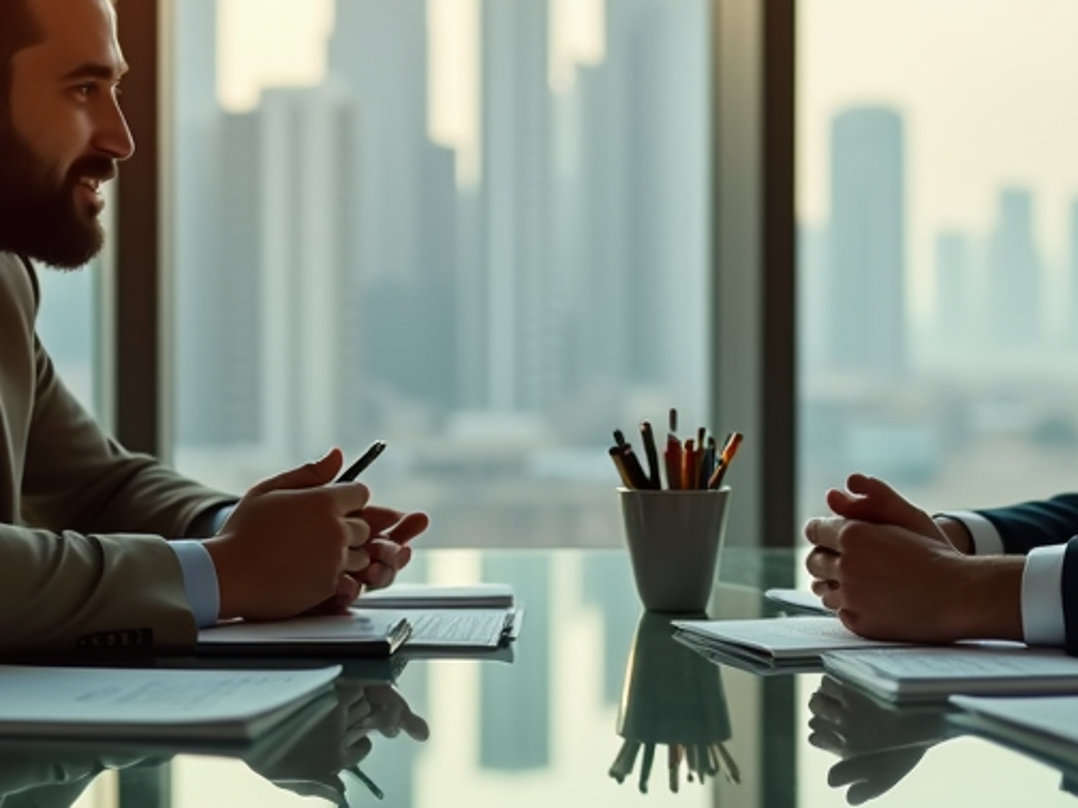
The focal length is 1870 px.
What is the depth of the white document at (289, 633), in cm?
142.4
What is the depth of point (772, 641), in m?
1.46
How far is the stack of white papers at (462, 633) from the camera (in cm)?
154.3
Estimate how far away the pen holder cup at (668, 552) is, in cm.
170.9
